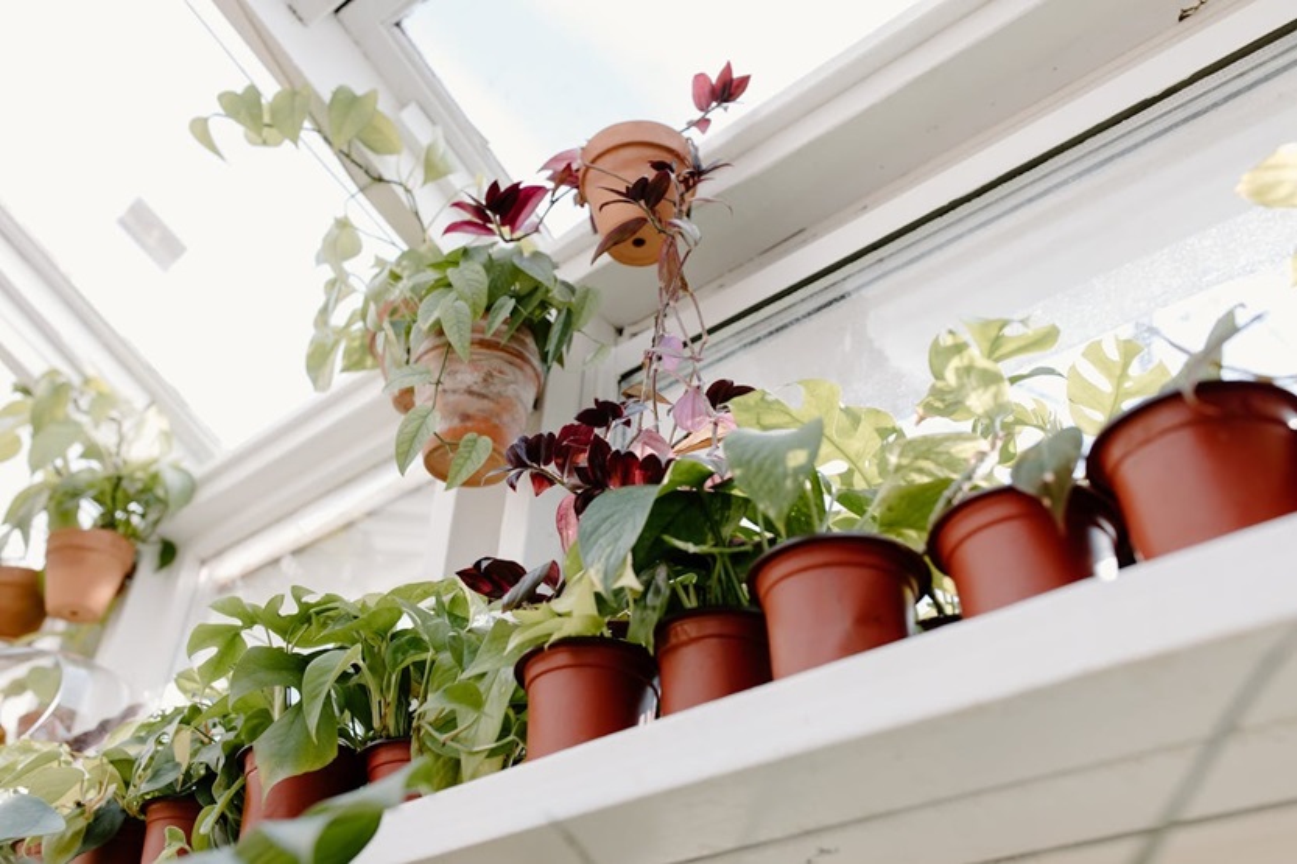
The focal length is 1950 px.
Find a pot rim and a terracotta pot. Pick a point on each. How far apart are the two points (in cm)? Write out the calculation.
Pot rim: at (852, 540), depth ≈ 133.7 cm
Terracotta pot: at (1019, 545), depth ≈ 129.2 cm
Gap across the image ≈ 10.6 cm
Depth gap = 133.7 - 129.2 = 4.5 cm
Distance = sqrt(gap across the image^2 + depth gap^2) = sqrt(10.6^2 + 4.5^2) = 11.5 cm
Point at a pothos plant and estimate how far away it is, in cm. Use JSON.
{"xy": [418, 266], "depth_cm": 233.3}
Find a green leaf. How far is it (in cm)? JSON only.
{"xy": [774, 466], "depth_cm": 132.2}
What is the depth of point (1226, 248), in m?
1.802
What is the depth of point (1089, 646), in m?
1.163
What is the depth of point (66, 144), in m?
3.146
